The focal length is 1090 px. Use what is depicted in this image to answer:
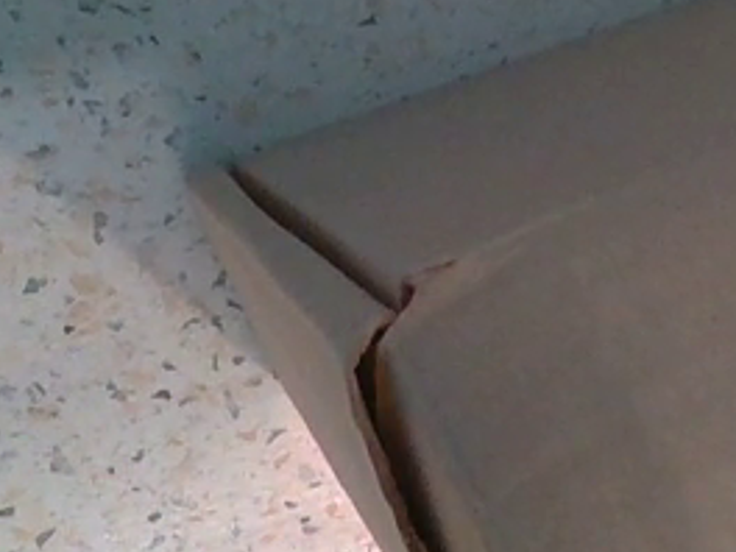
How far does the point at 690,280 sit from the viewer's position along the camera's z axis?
3.49 inches

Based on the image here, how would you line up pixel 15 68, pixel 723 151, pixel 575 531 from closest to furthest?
pixel 575 531 < pixel 723 151 < pixel 15 68

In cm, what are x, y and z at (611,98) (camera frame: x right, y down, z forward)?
(3.1, -2.2, 13.7)

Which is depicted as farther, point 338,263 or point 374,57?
point 374,57

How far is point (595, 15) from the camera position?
191 millimetres

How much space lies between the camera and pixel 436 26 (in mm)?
185

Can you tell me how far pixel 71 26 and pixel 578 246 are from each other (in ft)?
0.349

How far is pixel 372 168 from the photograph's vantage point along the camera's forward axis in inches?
5.52

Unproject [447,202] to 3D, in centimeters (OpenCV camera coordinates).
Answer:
(0.8, -0.8, 11.3)

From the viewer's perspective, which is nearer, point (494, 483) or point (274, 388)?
point (494, 483)

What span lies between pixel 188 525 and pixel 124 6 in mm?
86

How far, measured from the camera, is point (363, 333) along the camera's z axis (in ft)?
0.301

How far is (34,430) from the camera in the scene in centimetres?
18.1

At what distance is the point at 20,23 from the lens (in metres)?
0.170

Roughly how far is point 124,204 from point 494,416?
0.110 meters

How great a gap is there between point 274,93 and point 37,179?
0.127 ft

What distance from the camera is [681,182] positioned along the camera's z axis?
0.319 ft

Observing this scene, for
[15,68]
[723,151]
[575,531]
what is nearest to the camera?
[575,531]

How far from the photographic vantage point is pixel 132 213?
0.587 ft

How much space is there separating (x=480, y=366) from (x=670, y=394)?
0.015 metres

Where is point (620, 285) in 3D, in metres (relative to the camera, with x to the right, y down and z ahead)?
(0.021, 0.001, 0.089)

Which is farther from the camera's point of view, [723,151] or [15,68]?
[15,68]
